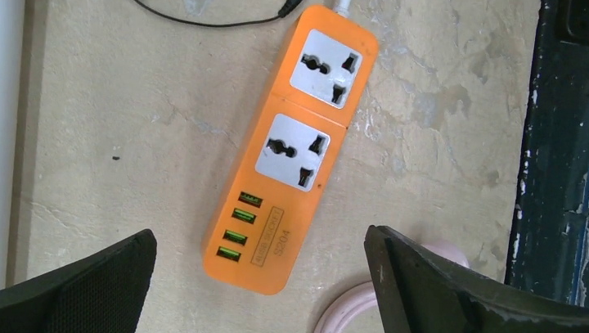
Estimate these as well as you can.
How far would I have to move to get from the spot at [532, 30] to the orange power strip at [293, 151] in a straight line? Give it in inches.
8.6 in
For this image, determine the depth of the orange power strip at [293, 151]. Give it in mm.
191 mm
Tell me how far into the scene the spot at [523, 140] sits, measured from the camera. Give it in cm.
27.0 cm
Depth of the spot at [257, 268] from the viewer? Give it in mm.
192 mm
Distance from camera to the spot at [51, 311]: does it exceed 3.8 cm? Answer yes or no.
Yes
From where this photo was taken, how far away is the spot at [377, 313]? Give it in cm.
24.4 cm
